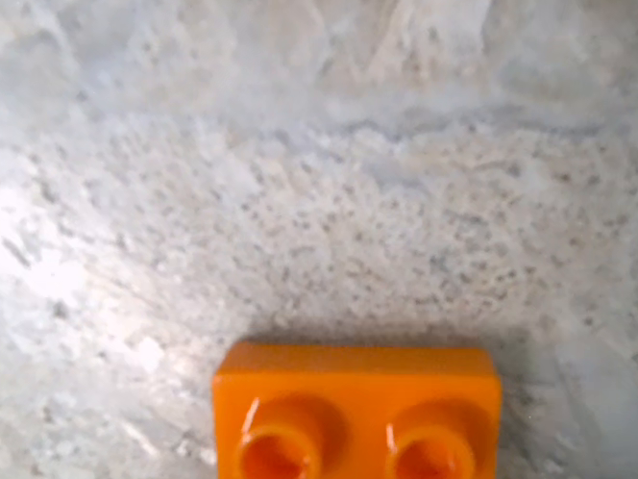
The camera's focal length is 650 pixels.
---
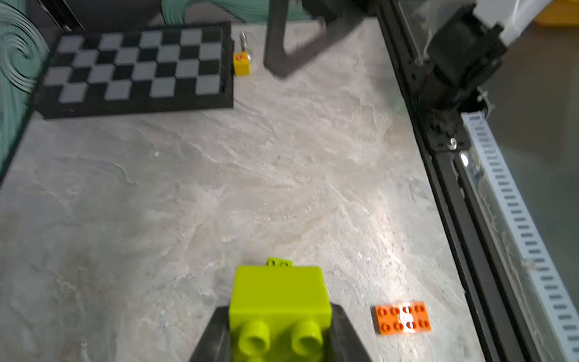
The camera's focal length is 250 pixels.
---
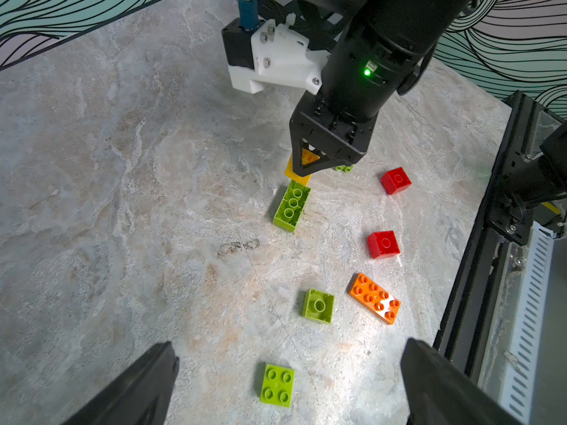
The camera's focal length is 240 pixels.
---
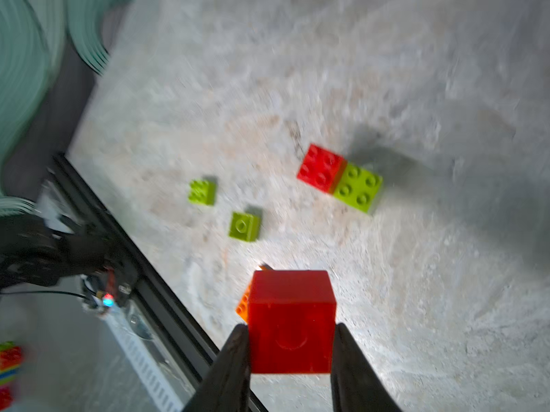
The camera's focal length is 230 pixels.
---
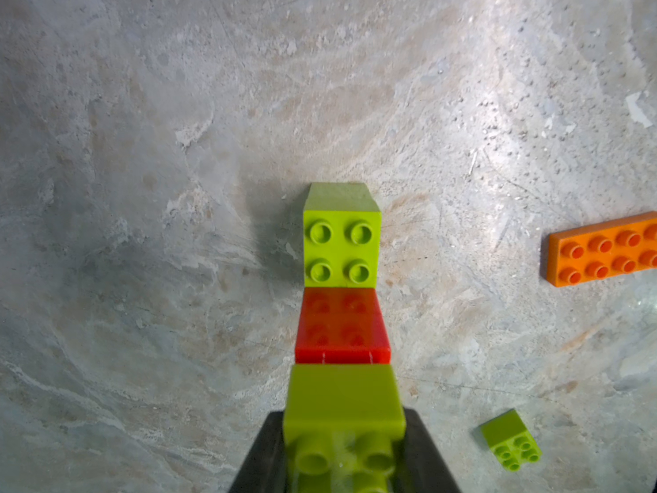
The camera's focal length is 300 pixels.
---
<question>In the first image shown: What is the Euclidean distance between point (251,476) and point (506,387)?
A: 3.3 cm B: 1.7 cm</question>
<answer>A</answer>
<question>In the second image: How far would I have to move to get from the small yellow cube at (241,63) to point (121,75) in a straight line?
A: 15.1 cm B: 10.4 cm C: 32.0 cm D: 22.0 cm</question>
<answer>D</answer>
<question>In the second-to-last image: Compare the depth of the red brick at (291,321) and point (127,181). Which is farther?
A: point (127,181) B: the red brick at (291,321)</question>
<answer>A</answer>
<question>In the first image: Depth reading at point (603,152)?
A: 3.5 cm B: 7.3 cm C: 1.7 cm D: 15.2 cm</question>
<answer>B</answer>
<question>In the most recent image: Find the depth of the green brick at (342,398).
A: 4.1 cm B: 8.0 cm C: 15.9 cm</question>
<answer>B</answer>
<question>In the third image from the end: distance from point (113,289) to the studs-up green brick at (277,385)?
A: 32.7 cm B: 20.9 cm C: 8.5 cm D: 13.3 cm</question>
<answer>B</answer>
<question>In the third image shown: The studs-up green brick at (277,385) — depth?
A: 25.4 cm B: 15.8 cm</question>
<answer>A</answer>
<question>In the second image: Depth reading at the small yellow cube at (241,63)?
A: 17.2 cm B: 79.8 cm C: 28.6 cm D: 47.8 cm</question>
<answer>D</answer>
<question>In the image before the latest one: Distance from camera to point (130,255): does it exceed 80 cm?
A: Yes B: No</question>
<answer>B</answer>
